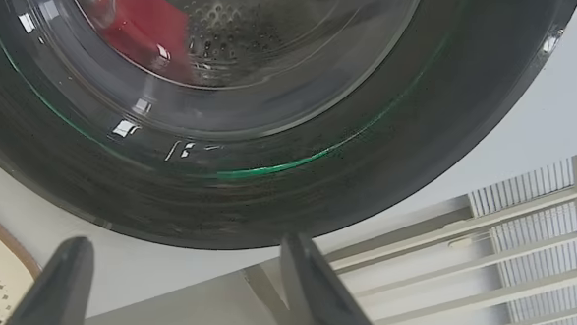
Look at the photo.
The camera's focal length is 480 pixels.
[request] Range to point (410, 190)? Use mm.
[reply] about 427 mm
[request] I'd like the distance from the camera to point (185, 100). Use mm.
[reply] about 456 mm
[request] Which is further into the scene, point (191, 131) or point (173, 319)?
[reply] point (173, 319)
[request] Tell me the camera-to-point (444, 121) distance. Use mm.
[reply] about 406 mm
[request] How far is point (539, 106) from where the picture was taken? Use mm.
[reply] about 462 mm
